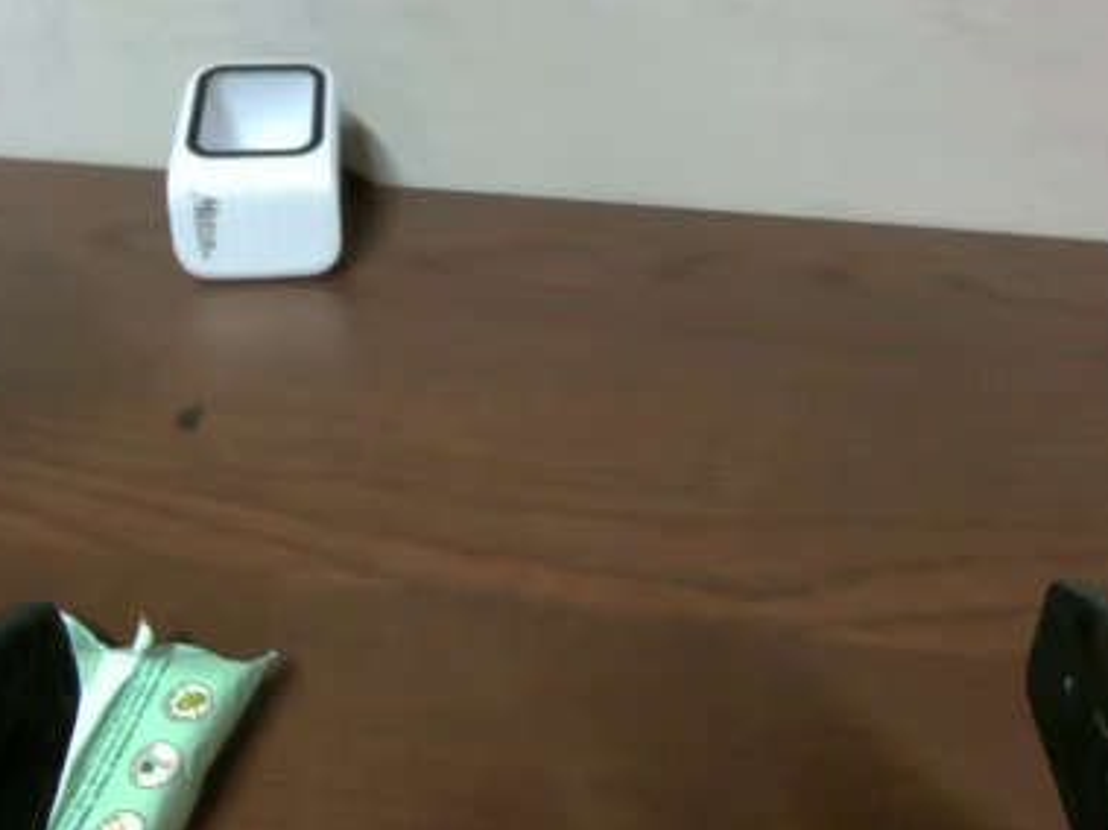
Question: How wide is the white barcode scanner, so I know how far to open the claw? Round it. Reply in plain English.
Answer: The white barcode scanner measures 9 centimeters across.

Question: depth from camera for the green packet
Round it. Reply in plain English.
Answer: From the look of it, the green packet is 26 centimeters from the camera.

